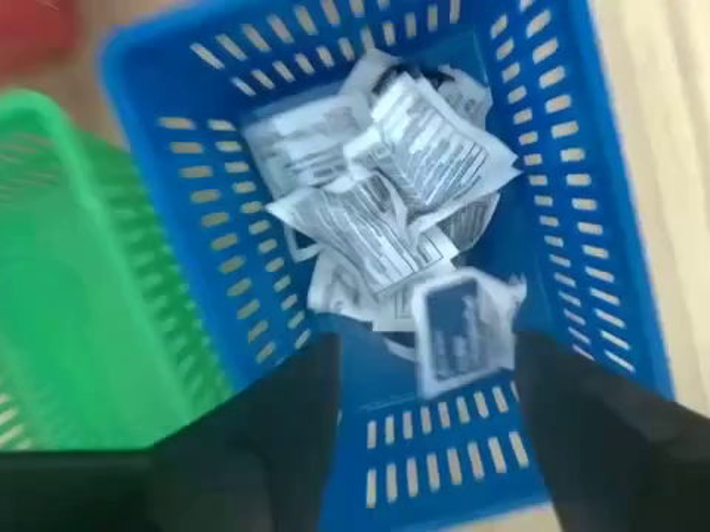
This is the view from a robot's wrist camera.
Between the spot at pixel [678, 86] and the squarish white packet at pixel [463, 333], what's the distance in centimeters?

around 11.2 cm

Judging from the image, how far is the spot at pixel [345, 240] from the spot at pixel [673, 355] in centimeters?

around 13.5 cm

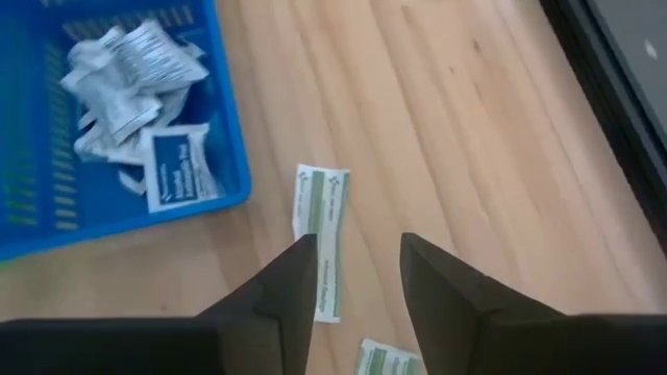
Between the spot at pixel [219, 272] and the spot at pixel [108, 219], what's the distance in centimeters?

around 6.9 cm

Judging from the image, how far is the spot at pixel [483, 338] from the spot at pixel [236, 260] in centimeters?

around 15.8 cm

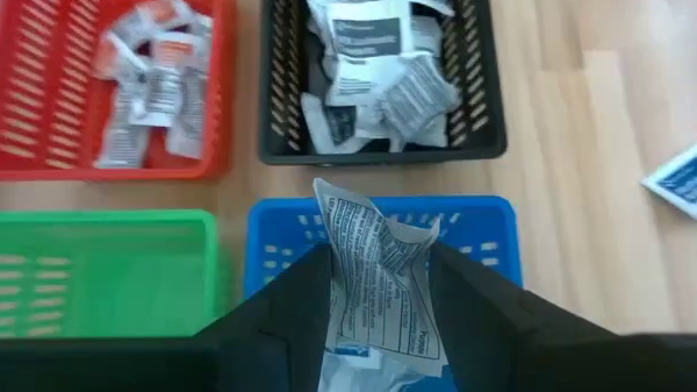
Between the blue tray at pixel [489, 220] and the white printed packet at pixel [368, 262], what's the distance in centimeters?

around 8.3 cm

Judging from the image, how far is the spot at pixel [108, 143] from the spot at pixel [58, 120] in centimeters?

around 2.7 cm

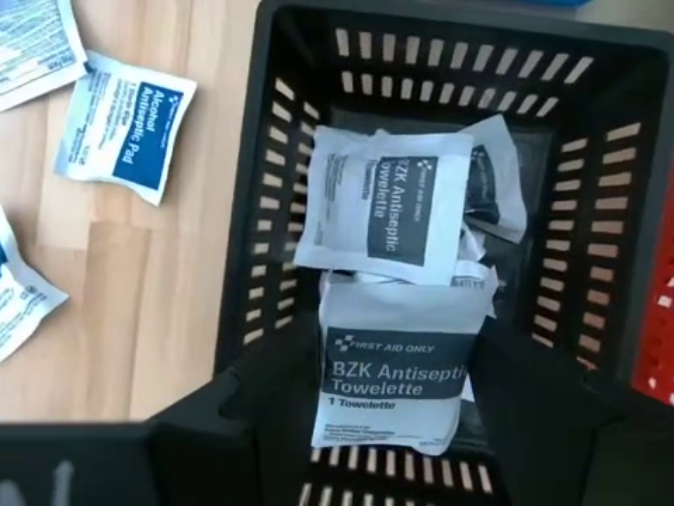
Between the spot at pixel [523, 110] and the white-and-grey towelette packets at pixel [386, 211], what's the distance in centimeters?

around 6.1 cm

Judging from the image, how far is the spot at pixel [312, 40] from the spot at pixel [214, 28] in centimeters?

around 6.6 cm

